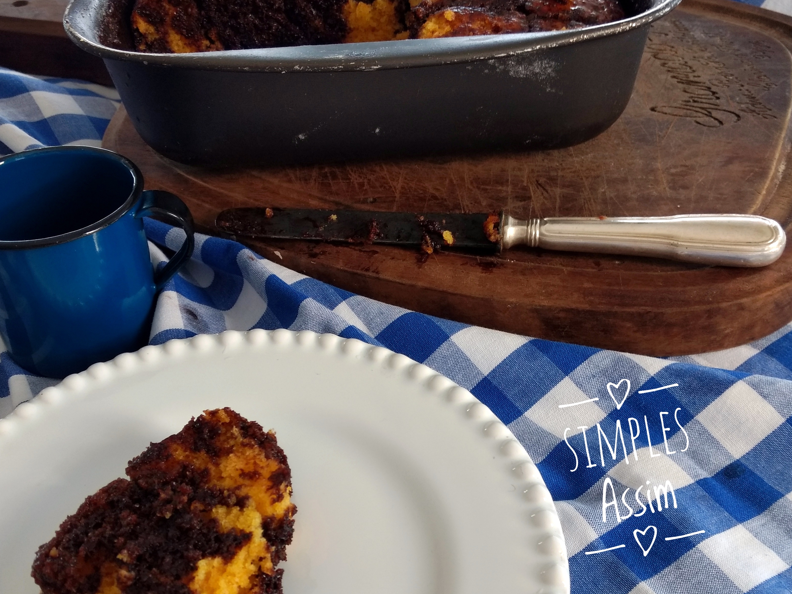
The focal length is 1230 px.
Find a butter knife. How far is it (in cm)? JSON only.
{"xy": [517, 232], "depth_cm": 48.2}
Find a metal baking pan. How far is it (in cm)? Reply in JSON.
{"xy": [380, 74], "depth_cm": 48.9}
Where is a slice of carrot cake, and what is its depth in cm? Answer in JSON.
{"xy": [177, 551], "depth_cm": 34.7}
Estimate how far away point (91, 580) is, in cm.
34.7
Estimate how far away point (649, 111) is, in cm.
56.7
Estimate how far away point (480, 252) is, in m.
0.49
